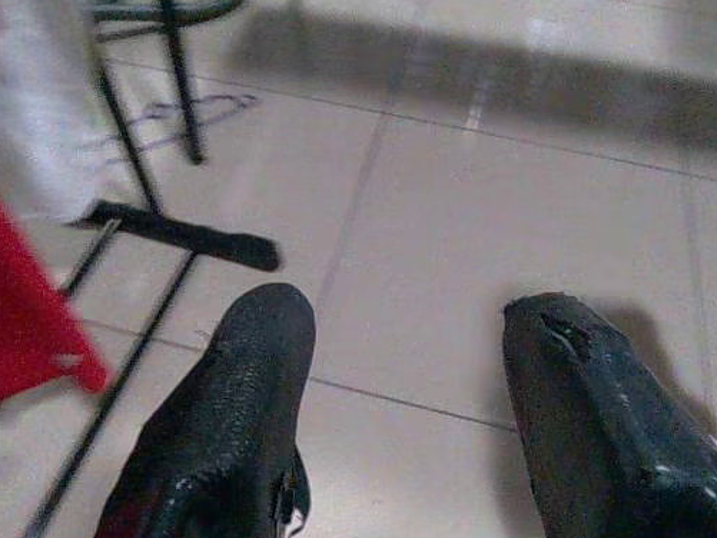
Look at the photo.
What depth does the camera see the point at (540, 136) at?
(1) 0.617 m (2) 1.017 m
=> (2)
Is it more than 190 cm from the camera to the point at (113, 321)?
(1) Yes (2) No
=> (2)
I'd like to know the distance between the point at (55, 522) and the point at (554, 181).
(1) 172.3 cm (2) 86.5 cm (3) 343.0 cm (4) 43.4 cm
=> (2)
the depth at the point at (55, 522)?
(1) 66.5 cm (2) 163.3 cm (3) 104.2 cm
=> (1)
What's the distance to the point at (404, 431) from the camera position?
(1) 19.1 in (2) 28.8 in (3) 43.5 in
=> (2)
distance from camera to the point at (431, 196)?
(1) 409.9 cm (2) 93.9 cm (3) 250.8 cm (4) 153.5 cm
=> (2)
